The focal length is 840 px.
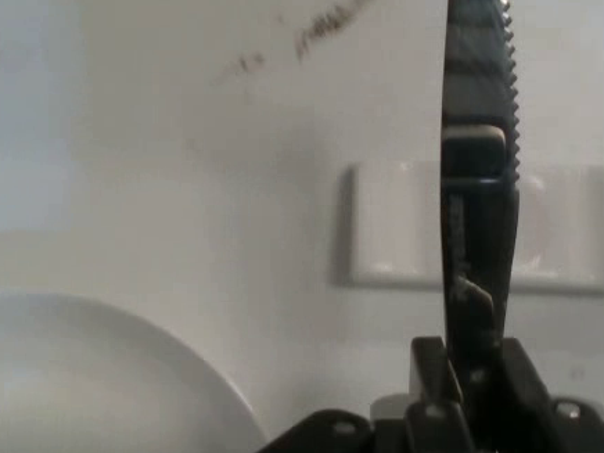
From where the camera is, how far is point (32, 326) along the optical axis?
0.948 ft

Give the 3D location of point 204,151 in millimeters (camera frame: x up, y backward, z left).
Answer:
(27, -309, 36)

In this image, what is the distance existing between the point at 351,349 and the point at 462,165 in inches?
5.97

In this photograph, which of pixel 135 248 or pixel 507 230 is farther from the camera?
pixel 135 248

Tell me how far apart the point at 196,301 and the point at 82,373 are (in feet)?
0.153

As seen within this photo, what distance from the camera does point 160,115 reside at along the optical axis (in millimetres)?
309

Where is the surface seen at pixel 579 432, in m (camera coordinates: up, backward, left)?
(-0.032, -0.129, -0.043)

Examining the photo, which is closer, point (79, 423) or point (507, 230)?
point (507, 230)

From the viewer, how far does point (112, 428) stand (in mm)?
297

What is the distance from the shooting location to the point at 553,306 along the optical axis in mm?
305

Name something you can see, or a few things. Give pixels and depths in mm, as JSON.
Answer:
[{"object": "knife", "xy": [477, 123], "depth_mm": 163}]

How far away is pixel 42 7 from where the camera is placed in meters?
0.312

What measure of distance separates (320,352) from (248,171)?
72 mm

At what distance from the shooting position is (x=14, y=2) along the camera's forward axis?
12.27 inches

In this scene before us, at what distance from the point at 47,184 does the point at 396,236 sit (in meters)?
0.128

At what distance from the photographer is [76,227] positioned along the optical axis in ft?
1.007

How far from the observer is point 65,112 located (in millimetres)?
309
